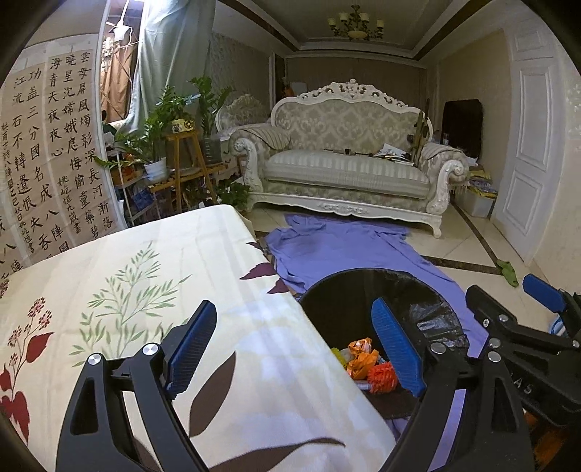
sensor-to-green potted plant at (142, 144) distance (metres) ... 1.048
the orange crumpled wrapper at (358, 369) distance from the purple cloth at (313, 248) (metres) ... 1.094
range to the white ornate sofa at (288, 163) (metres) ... 1.576
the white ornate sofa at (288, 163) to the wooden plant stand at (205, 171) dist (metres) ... 0.606
